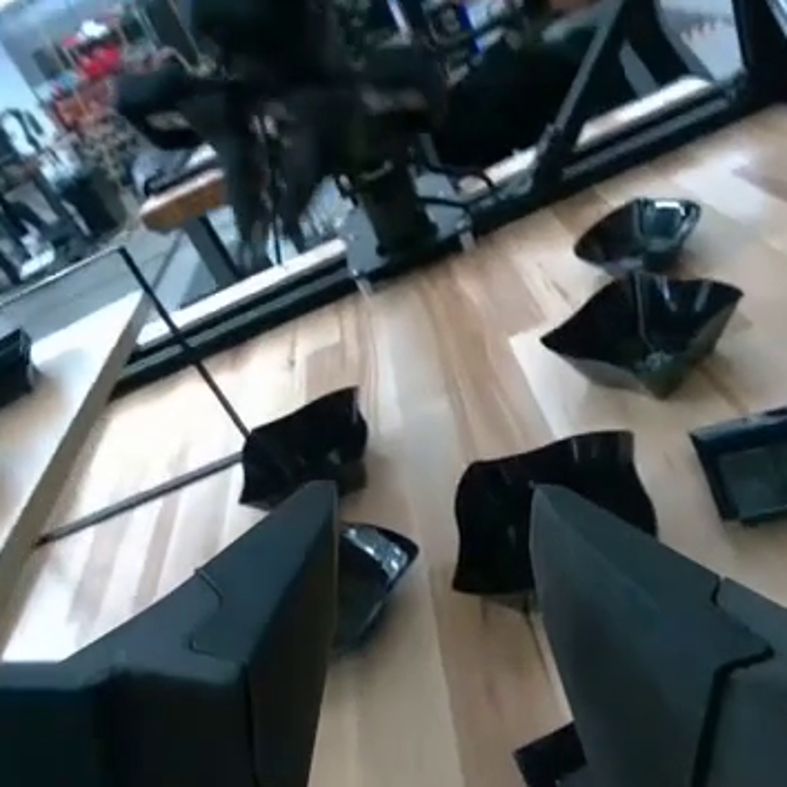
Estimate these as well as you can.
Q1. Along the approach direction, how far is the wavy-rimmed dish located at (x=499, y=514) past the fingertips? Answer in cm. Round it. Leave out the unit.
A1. 23

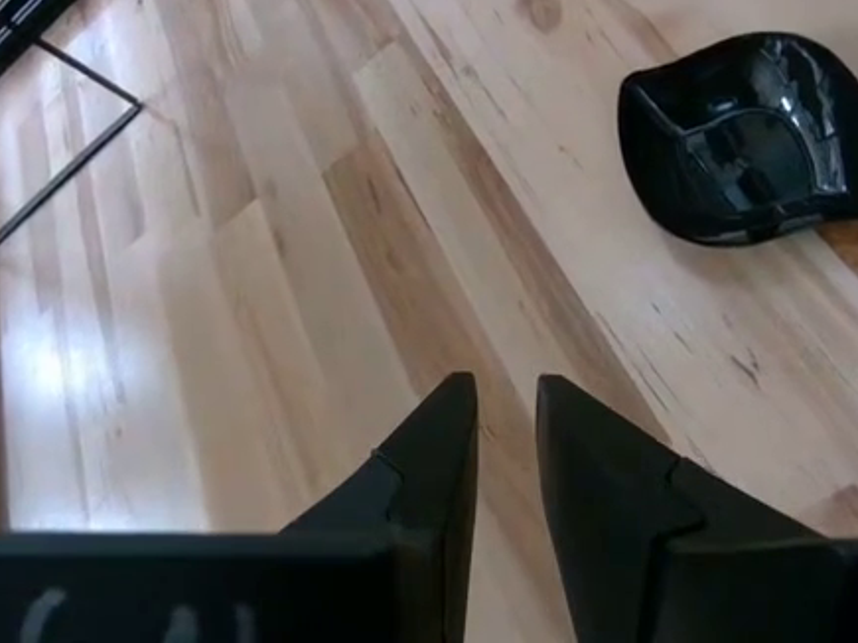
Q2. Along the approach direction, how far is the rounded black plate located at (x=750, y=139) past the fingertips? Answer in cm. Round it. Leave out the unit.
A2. 16

